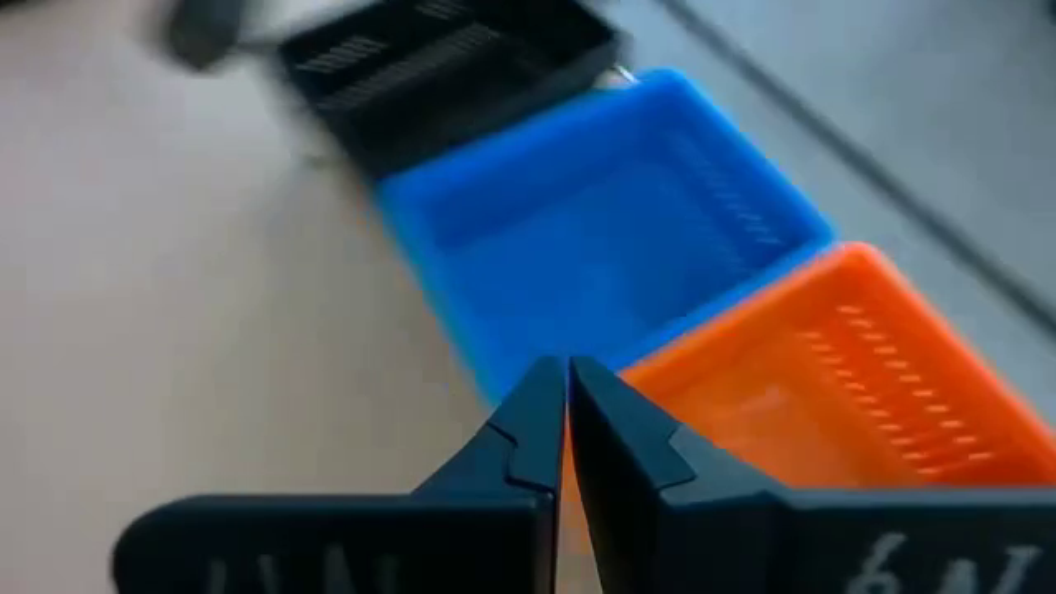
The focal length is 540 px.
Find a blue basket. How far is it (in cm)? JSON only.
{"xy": [603, 223], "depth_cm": 35.2}
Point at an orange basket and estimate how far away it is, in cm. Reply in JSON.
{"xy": [827, 380], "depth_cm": 30.4}
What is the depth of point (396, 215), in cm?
30.2
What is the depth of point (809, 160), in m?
1.128
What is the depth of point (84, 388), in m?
0.298
